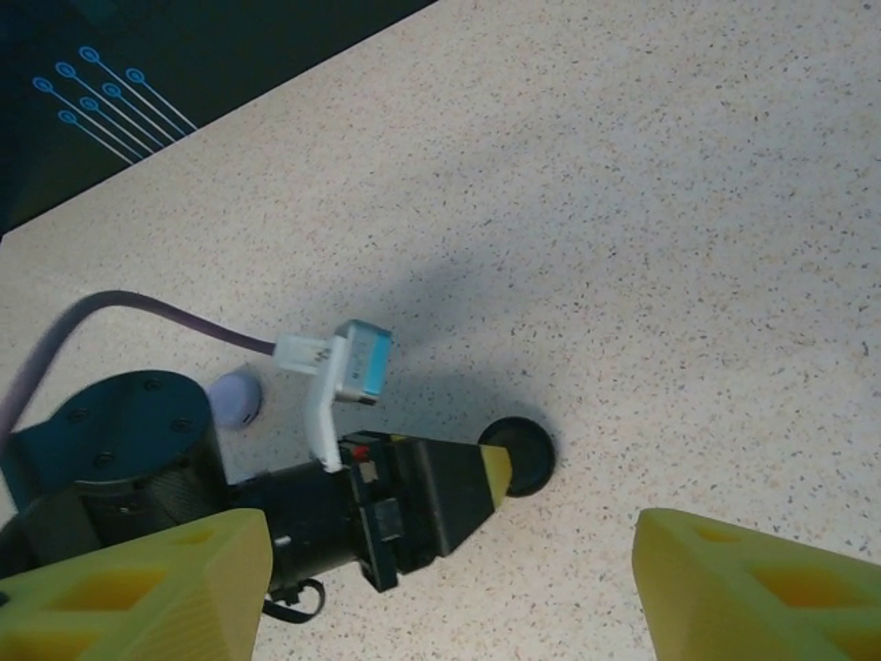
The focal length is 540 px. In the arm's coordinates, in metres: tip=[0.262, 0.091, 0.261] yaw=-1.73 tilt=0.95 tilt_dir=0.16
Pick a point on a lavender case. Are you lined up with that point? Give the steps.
Lavender case: pixel (236, 400)
Going straight down, the gripper lands at: (632, 562)
Error right in the image ≈ -0.292 m
Error up in the image ≈ 0.129 m
Image right, in the arm's axes = (cos(yaw), sin(yaw)) = (cos(-1.73), sin(-1.73)) = (-0.159, -0.987)
Image up, in the arm's axes = (-sin(yaw), cos(yaw)) = (0.987, -0.159)
Move = error right * image right + error up * image up = -0.292 * (-0.159, -0.987) + 0.129 * (0.987, -0.159) = (0.174, 0.268) m
New position = tip + move = (0.262, 0.091) + (0.174, 0.268) = (0.436, 0.359) m
Length of the move = sqrt(0.174^2 + 0.268^2) = 0.320 m
Lined up (within 0.02 m)? 0.320 >= 0.02, so no
